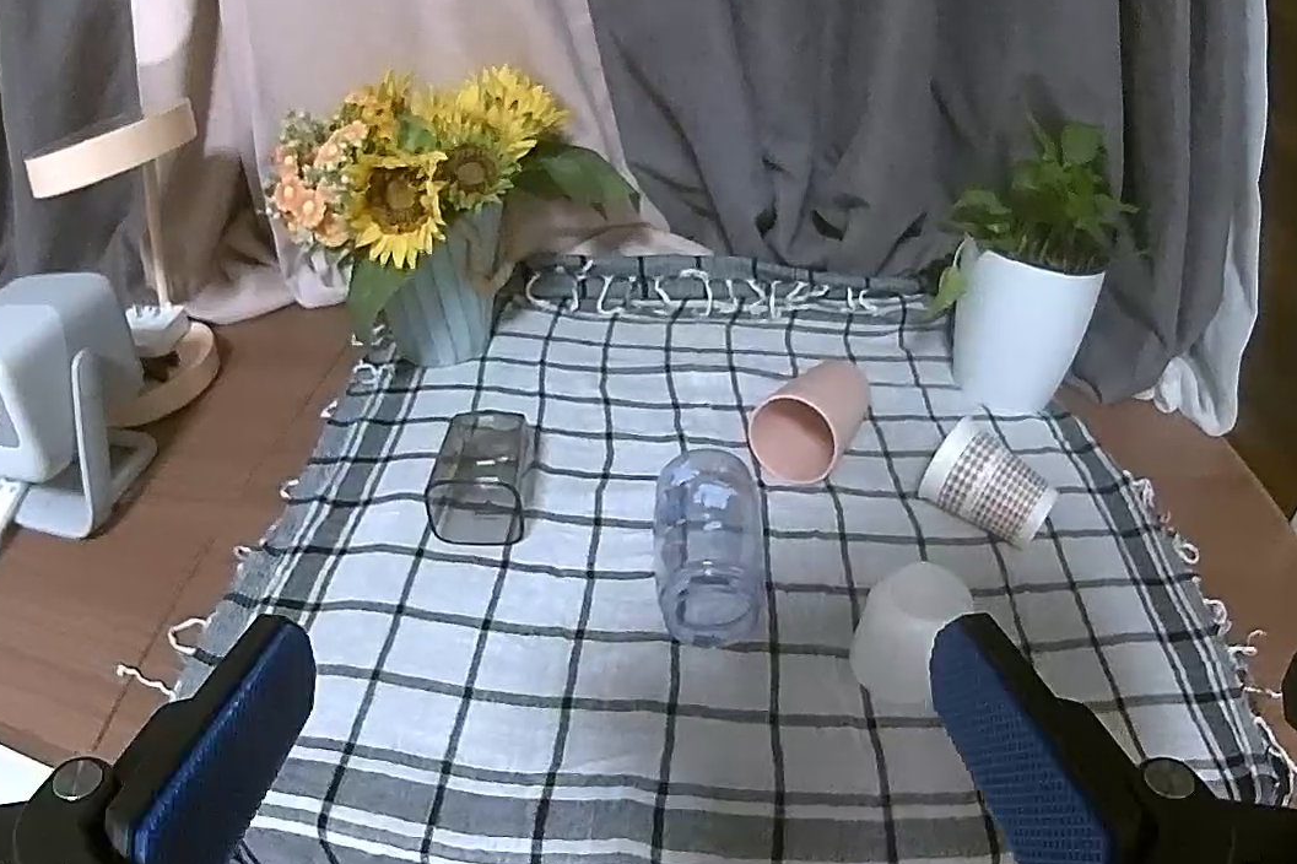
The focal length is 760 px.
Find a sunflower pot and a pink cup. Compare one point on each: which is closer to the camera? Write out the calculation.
Sunflower pot: at (443, 312), depth ≈ 68.6 cm
Pink cup: at (804, 422), depth ≈ 58.6 cm
Depths: 58.6 < 68.6
Closer to the camera: pink cup
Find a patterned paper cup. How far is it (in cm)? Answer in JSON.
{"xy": [974, 479], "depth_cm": 49.7}
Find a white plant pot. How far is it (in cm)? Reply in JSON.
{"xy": [1022, 318], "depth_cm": 59.0}
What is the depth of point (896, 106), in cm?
63.9
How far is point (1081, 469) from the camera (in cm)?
57.3
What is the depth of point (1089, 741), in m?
0.071
